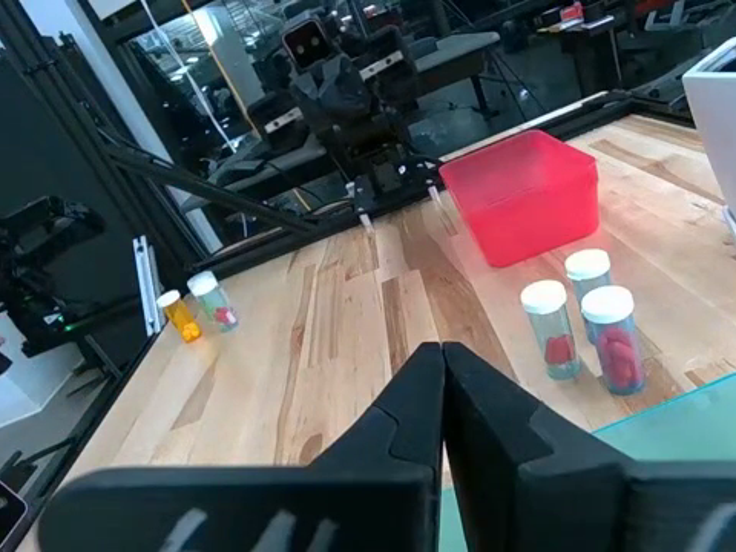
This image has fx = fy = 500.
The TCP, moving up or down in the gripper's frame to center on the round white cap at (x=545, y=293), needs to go 6 cm down.
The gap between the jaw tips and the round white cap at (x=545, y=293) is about 21 cm.
